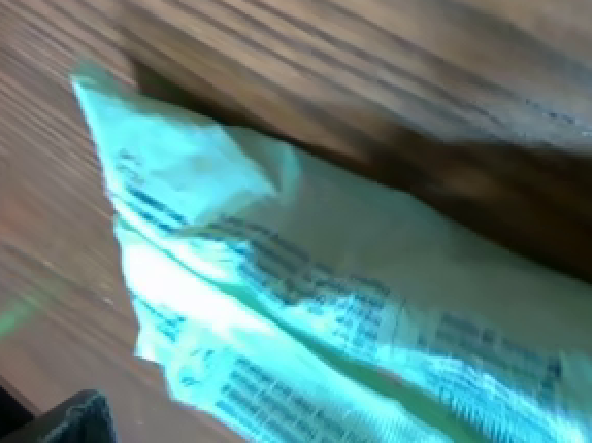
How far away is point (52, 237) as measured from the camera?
231 millimetres

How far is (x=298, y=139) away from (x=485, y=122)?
40 millimetres

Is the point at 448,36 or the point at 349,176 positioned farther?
the point at 349,176

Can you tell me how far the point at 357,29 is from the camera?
3.95 inches

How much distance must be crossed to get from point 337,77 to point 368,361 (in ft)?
0.15

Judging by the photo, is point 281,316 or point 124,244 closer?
point 281,316

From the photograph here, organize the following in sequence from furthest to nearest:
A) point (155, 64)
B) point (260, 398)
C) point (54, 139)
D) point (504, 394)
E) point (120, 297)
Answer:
1. point (120, 297)
2. point (54, 139)
3. point (155, 64)
4. point (260, 398)
5. point (504, 394)

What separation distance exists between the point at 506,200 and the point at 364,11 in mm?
36

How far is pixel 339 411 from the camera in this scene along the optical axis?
4.05 inches

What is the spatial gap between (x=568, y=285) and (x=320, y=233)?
39mm

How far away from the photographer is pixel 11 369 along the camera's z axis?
382 mm

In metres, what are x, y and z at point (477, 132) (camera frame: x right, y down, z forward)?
(0.027, -0.013, 0.097)

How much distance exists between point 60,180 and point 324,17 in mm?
123

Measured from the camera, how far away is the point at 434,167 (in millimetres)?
106

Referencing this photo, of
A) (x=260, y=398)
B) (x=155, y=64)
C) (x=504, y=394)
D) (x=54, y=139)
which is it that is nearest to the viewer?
(x=504, y=394)

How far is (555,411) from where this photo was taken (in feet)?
0.27

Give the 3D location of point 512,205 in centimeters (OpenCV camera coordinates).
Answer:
(3.3, -0.3, 10.0)

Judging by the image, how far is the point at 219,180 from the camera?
0.389ft

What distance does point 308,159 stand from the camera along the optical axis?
121 millimetres

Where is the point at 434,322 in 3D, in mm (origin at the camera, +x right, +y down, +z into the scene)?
(19, 14, 92)

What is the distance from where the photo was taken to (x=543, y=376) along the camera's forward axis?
0.09 metres

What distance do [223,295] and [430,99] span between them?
0.05 metres
